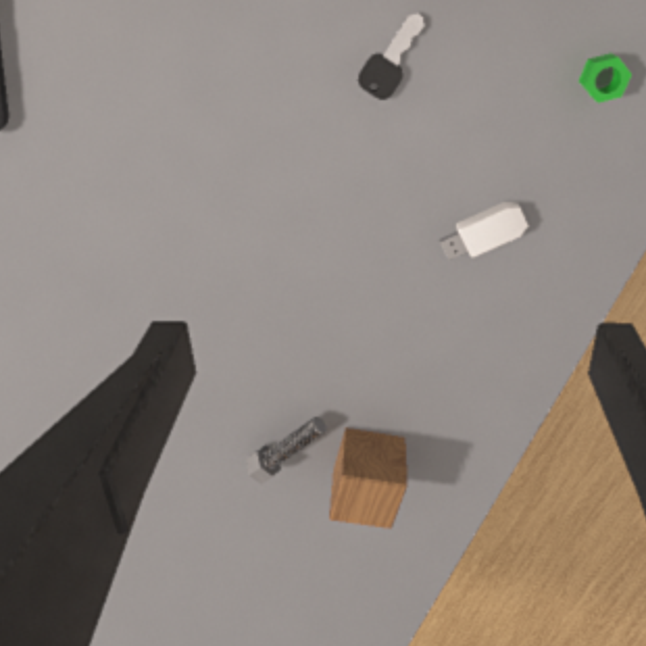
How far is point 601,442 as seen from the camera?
166.4cm

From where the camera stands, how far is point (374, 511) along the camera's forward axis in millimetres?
388

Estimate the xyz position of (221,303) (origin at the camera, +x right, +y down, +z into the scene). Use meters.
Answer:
(-0.056, -0.013, 0.355)

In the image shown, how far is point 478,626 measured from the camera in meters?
2.186

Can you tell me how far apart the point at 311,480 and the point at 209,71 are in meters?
0.276

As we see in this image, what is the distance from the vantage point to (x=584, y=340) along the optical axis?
0.351m

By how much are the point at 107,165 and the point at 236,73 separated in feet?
0.274

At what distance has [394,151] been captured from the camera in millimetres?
292

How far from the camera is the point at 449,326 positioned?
0.352 metres

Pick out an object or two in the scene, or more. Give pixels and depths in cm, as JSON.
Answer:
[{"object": "bolt", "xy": [280, 451], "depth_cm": 40.2}, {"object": "nut", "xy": [613, 86], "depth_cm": 25.7}, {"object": "key", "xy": [388, 61], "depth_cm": 26.3}, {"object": "cube", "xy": [369, 478], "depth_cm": 37.4}, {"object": "plug", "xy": [486, 230], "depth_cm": 30.3}]

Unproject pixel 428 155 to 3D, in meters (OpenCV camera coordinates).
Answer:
(0.053, -0.085, 0.292)

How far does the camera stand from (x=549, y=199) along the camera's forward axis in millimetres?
300

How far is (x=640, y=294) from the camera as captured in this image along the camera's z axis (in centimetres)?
137.7
